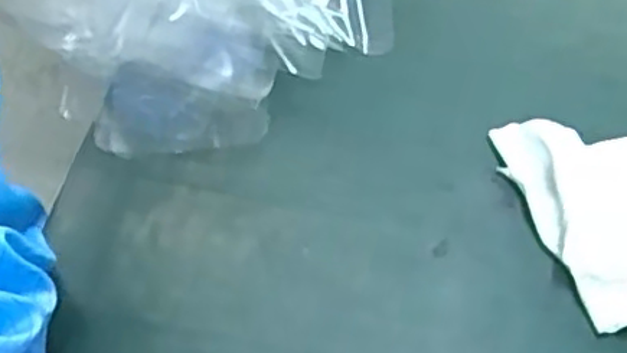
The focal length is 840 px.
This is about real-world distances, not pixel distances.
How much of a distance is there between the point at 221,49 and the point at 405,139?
9.3 centimetres

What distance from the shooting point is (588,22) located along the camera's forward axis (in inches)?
16.81

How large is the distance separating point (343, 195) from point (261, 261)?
0.047 meters

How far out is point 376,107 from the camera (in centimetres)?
38.9

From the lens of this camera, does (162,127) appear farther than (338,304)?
Yes

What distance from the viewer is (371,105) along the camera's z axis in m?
0.389

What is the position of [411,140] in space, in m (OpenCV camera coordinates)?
(0.044, -0.016, 0.382)

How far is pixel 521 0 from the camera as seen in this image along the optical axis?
0.431 metres

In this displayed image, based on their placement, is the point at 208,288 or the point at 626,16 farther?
the point at 626,16

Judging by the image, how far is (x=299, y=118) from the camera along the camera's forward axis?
38.3 cm

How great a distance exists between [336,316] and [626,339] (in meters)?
0.117

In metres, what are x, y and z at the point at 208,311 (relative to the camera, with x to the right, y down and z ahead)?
(-0.043, 0.056, 0.345)

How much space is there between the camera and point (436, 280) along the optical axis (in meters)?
0.347

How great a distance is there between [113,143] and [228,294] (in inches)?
3.56

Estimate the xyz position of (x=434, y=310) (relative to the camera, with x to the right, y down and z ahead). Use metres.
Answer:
(0.049, 0.055, 0.339)

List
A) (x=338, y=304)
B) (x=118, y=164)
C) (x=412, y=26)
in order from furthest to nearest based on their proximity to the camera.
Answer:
(x=412, y=26) → (x=118, y=164) → (x=338, y=304)

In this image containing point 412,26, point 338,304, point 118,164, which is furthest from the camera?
point 412,26

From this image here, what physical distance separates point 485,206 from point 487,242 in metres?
0.019

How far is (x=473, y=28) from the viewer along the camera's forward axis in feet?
1.383

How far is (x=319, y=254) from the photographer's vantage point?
1.157ft

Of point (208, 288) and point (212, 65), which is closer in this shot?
point (208, 288)

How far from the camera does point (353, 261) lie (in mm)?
352

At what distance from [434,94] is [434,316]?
0.113 m
